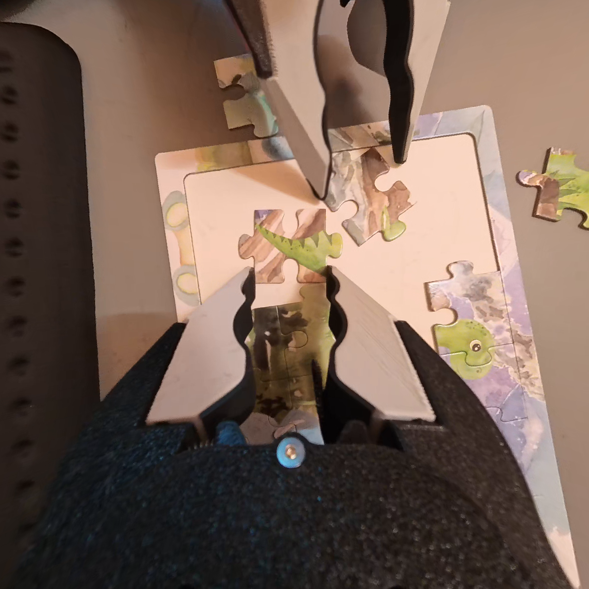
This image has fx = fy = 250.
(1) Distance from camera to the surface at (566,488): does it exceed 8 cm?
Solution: Yes
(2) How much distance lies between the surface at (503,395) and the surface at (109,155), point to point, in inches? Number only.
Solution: 11.4
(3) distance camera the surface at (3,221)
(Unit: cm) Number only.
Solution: 13.3
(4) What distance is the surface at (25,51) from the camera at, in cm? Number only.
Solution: 14.0
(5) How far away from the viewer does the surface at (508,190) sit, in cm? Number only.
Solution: 15.8
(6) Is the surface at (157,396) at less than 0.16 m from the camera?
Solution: Yes
